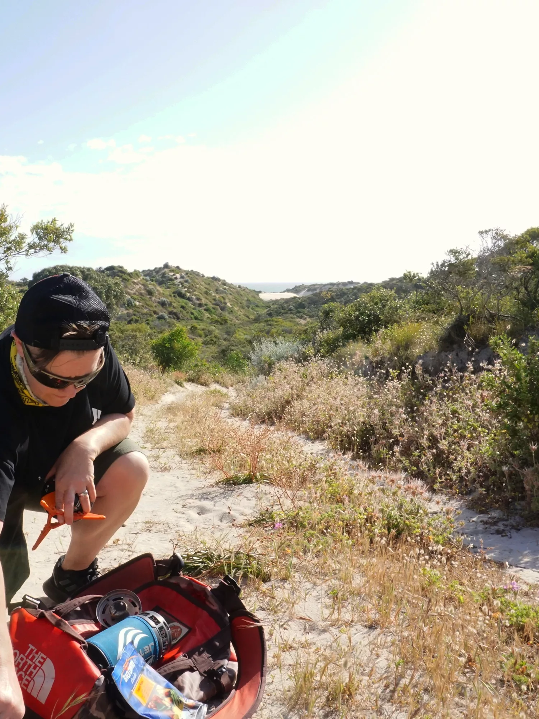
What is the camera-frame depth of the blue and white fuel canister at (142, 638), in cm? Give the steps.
Edges: (95, 664), (167, 625)
Physical span across the view ≈ 29.4 cm
Span in pixels = √((167 - 95)² + (664 - 625)²) = 82 px
Focal length ≈ 580 px
Distance from the camera = focal length · physical span / span in pixels = 580 · 29.4 / 82 = 208.0 cm
